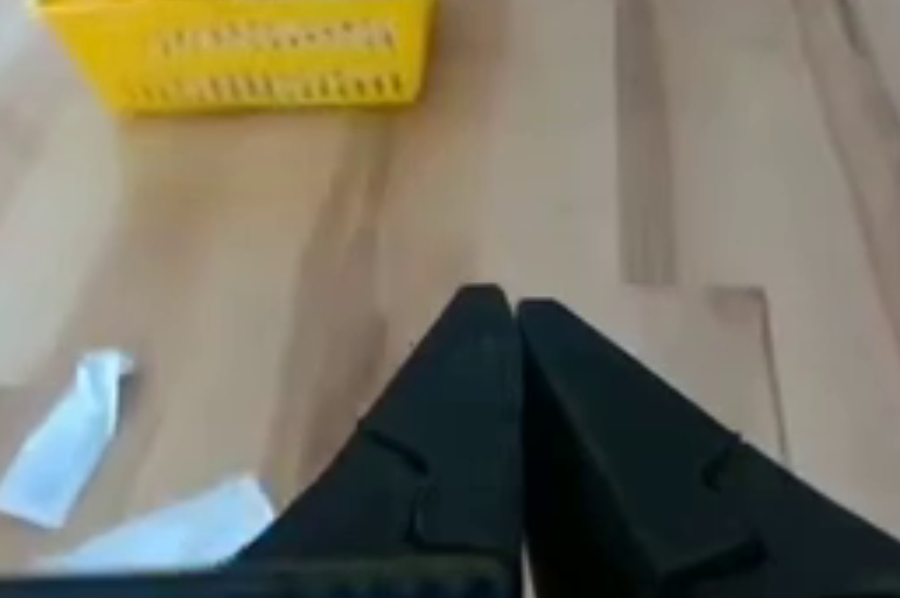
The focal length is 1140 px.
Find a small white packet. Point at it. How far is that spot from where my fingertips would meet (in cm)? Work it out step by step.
Where the fingertips would meet: pixel (528, 344), depth ≈ 11.0 cm
Small white packet: pixel (57, 456), depth ≈ 32.1 cm
Ahead = object depth - fingertip depth = 32.1 - 11.0 = 21.1 cm
Right of the fingertips ≈ -11.4 cm
Down from the fingertips ≈ 6.9 cm
Total distance = √(ahead² + right² + down²) = √(21.1² + (-11.4)² + 6.9²) = 25.0 cm
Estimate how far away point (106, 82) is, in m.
0.440
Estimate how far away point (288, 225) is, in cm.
39.0
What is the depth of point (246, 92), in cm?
43.6
